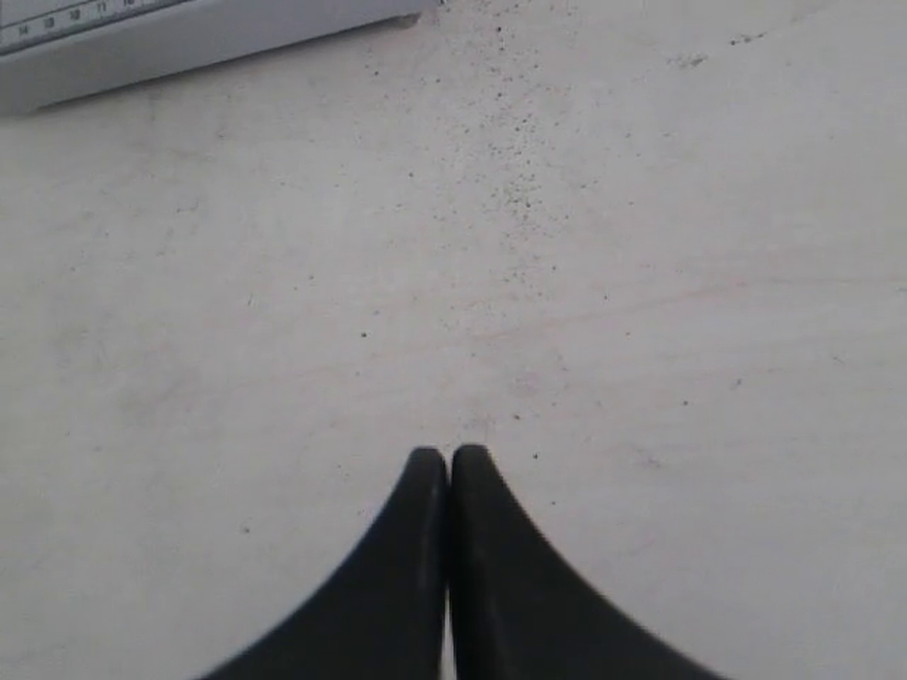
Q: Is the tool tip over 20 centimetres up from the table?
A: no
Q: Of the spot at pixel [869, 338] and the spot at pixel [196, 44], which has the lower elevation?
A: the spot at pixel [869, 338]
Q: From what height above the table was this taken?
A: about 20.7 centimetres
